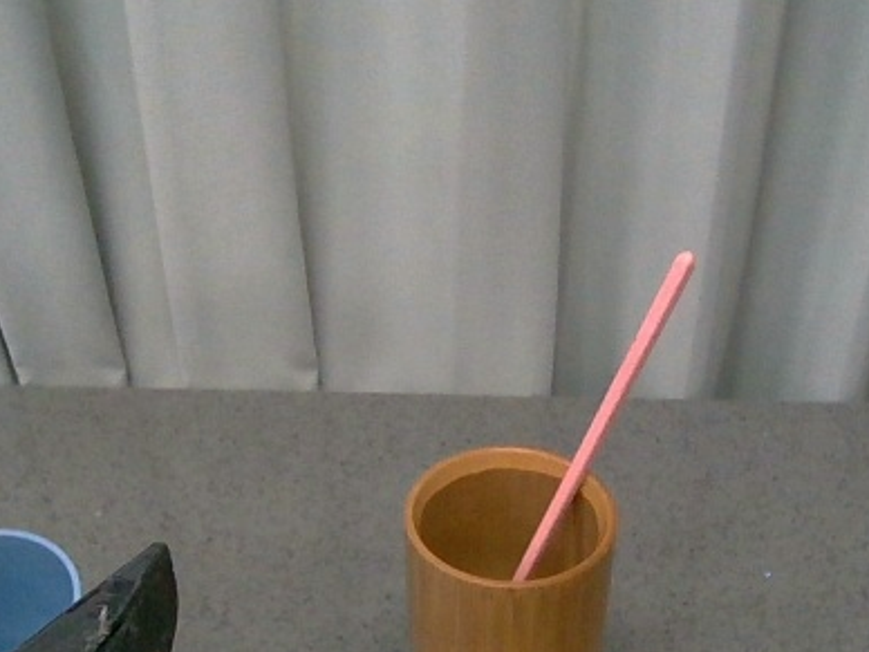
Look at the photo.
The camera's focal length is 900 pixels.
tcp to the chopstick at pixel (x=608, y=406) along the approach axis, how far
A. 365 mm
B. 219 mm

B. 219 mm

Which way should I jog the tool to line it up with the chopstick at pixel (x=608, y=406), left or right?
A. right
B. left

A. right

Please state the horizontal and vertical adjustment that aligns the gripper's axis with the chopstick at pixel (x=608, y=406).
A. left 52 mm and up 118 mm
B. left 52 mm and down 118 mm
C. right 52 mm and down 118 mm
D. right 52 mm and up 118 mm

C. right 52 mm and down 118 mm

